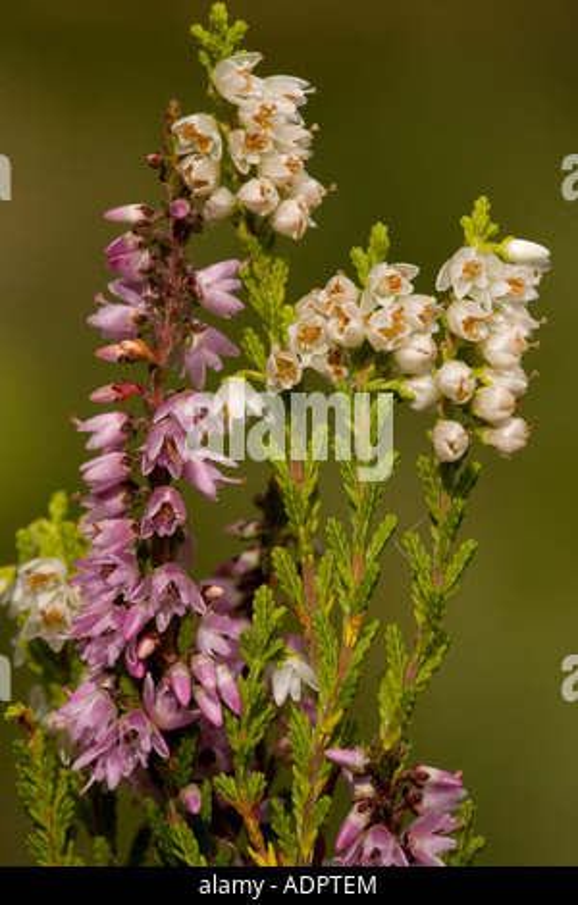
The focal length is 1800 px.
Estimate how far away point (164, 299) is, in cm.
15.5
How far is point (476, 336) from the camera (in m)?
0.157
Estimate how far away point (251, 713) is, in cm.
15.7
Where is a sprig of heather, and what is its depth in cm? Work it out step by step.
Position in the image: (151, 501)
Edges: (133, 784), (174, 103)
Size in pixels = √((174 − 133)² + (784 − 103)²) = 682 px
Actual size ≈ 5.8 cm
Depth = focal length × actual size ÷ size in pixels = 1800 × 5.8 ÷ 682 = 15.3 cm
